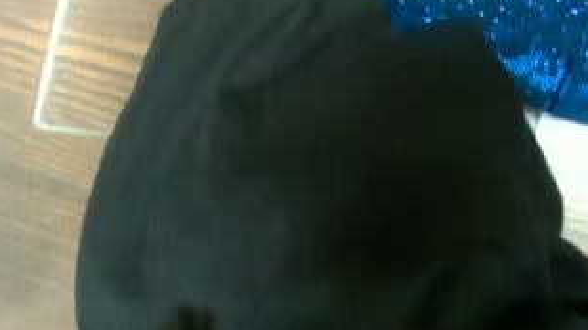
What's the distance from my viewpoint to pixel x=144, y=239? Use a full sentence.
The estimated depth of pixel x=144, y=239 from the camera is 6.6 in.
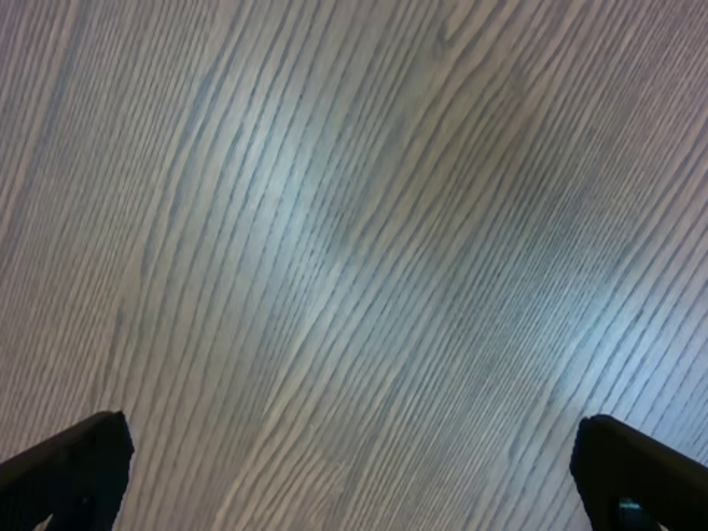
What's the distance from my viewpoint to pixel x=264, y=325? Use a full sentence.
The estimated depth of pixel x=264, y=325 from the camera is 12.8 in.
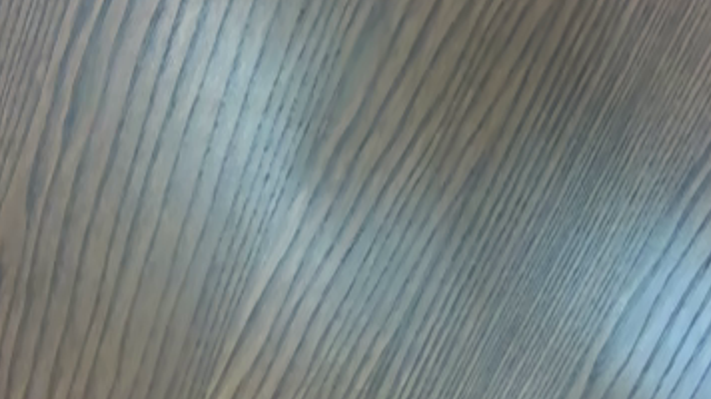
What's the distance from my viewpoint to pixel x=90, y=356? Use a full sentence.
The estimated depth of pixel x=90, y=356 from the camera is 12.8 in.
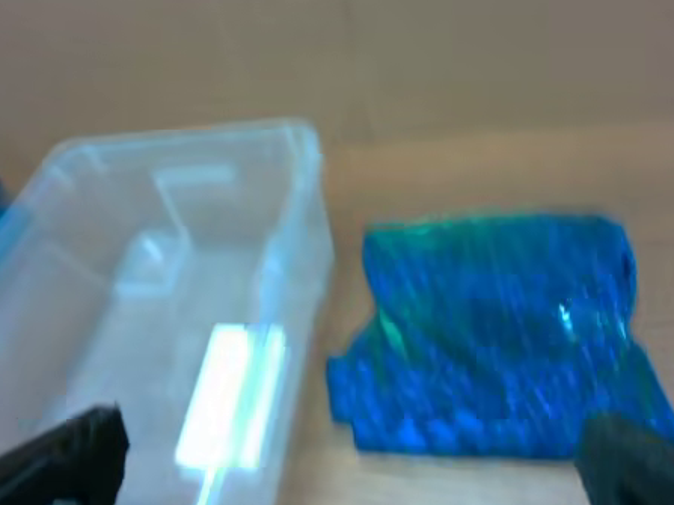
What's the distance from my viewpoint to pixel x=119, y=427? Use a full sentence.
The estimated depth of pixel x=119, y=427 from the camera is 3.8 in.
